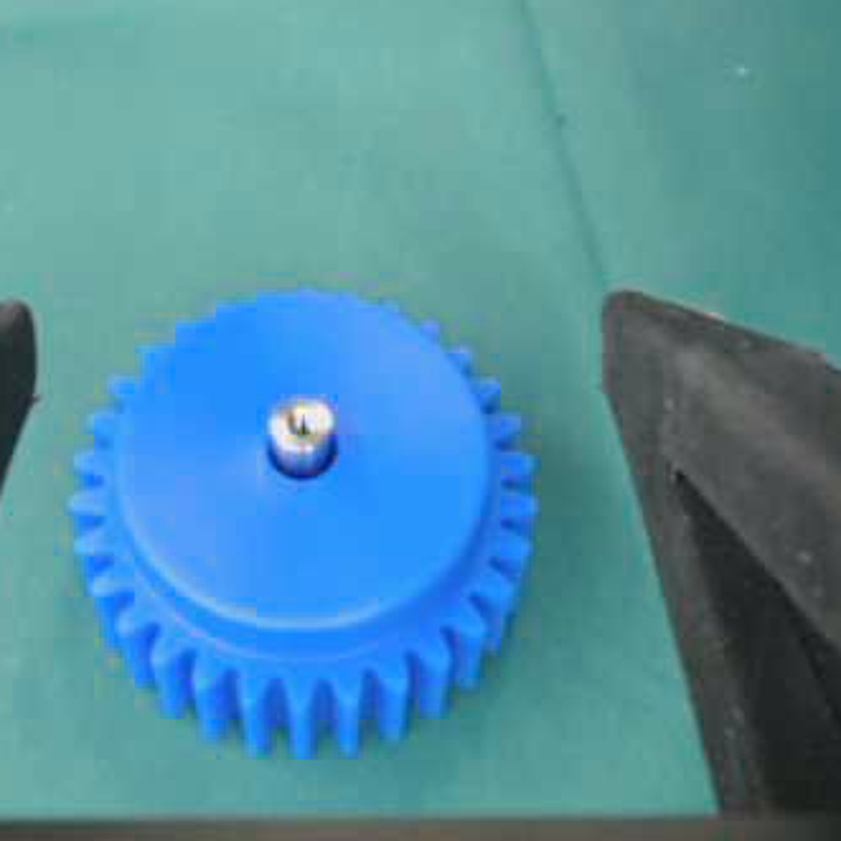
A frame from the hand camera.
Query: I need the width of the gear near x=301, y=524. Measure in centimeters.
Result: ~8.3 cm
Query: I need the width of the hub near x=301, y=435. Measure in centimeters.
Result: ~1.2 cm
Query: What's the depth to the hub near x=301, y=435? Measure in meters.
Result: ~0.290 m
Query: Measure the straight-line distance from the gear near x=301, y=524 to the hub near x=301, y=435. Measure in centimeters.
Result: ~1.6 cm
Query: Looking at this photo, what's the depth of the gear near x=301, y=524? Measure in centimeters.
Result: ~28.4 cm
